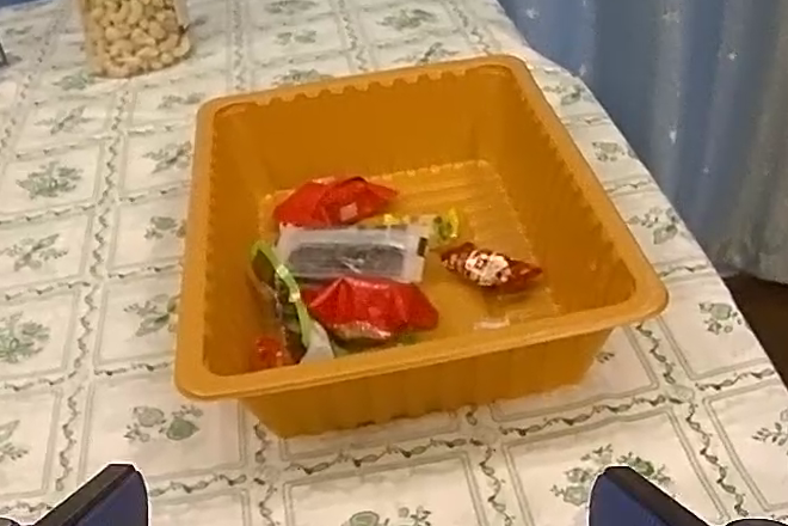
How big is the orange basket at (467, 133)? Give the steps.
Physical span ≈ 21.2 cm
Edges: (184, 280), (612, 207)
Apparent span = sqrt((612 - 184)^2 + (280 - 207)^2) = 434 px
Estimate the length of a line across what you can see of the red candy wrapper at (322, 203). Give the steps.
Physical span ≈ 7.5 cm
Edges: (274, 208), (395, 196)
Apparent span = sqrt((395 - 274)^2 + (208 - 196)^2) = 122 px
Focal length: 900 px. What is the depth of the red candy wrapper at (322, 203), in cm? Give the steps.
Distance from the camera = focal length * physical span / apparent span = 900 * 7.5 / 122 = 55.3 cm
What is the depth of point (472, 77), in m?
0.571
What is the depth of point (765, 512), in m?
0.351
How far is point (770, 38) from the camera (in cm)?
128.0
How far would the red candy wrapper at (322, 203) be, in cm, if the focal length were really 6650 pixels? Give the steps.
Distance from the camera = focal length * physical span / apparent span = 6650 * 7.5 / 122 = 408.8 cm
